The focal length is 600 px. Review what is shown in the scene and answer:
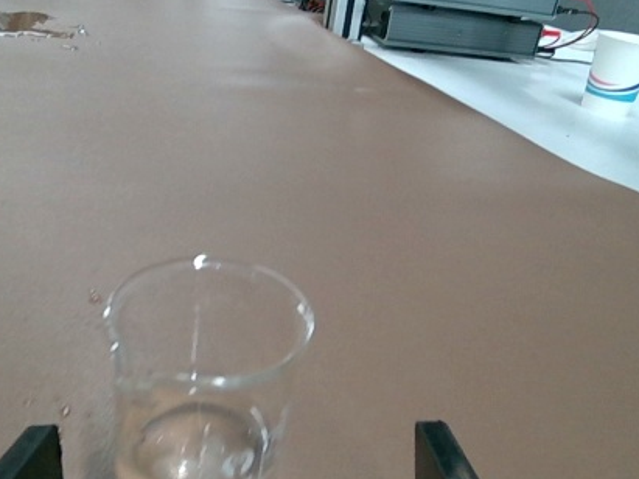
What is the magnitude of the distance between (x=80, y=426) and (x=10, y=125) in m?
0.276

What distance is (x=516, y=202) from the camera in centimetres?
39.7

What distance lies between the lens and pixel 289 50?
70.8cm

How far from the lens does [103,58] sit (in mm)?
566

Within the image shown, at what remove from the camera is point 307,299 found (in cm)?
26.4

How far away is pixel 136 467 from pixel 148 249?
0.137 m

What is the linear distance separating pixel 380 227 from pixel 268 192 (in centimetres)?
7.0

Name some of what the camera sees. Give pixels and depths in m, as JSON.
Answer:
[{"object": "cup", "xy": [207, 403], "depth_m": 0.171}]

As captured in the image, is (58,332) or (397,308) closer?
(58,332)

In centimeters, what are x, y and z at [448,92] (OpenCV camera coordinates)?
(14.6, -16.7, 68.6)

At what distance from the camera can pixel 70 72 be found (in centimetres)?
51.3

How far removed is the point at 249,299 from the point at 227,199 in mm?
96

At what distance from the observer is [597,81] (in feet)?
2.282

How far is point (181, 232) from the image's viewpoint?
0.979 feet

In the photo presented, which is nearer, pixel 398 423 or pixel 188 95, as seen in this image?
pixel 398 423

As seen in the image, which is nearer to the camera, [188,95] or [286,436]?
[286,436]

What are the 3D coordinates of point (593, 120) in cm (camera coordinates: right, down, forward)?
(29.5, -12.9, 66.3)

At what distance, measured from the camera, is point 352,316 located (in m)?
0.259
